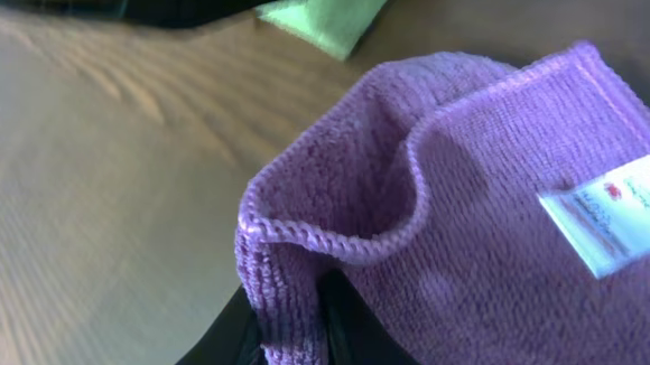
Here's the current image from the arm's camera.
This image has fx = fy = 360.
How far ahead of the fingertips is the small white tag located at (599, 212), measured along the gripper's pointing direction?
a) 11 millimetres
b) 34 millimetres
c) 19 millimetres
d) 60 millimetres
b) 34 millimetres

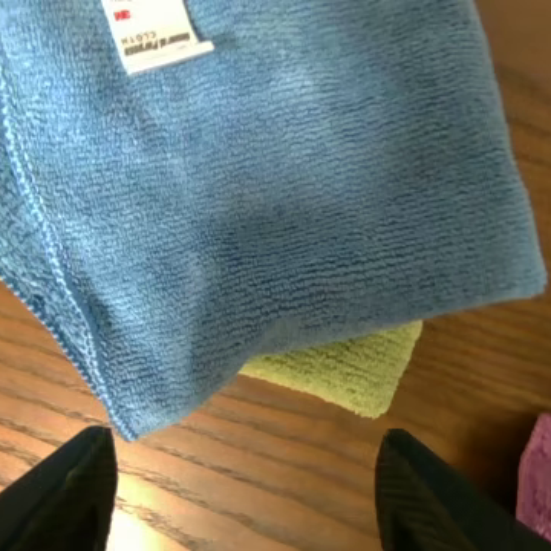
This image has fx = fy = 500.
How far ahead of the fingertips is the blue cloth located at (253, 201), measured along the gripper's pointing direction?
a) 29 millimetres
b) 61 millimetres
b) 61 millimetres

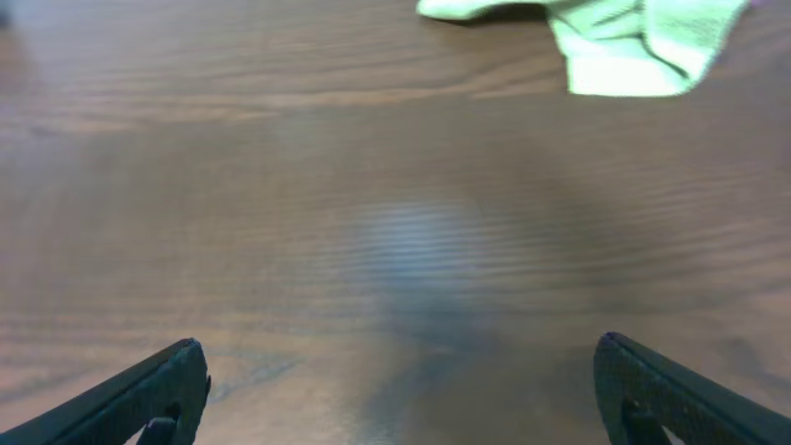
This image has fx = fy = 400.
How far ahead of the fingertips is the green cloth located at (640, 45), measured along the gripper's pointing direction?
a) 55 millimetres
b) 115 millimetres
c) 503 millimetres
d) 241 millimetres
d) 241 millimetres

